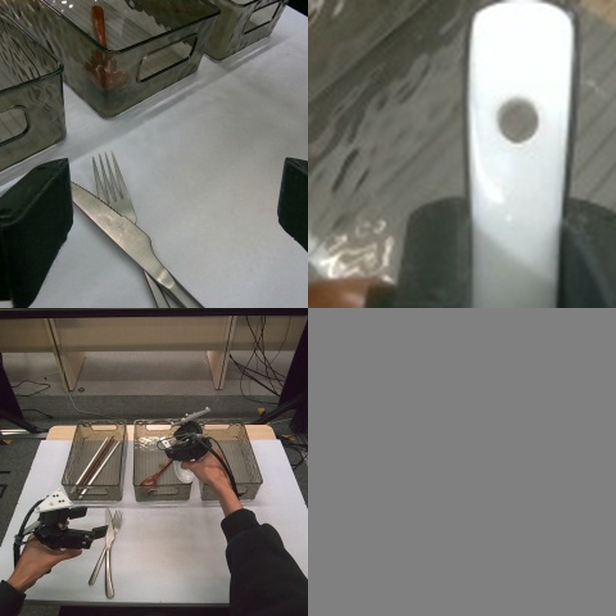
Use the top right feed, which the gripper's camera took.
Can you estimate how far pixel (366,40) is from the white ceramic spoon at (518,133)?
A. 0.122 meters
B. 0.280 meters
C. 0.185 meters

C. 0.185 meters

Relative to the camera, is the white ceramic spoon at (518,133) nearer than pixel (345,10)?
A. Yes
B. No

A. Yes

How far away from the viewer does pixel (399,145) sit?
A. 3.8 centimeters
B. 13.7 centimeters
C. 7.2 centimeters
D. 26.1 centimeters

D. 26.1 centimeters

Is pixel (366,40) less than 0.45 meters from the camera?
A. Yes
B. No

A. Yes

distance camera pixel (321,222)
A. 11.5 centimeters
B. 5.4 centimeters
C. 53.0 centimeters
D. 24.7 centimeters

D. 24.7 centimeters

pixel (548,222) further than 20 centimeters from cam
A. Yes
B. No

B. No

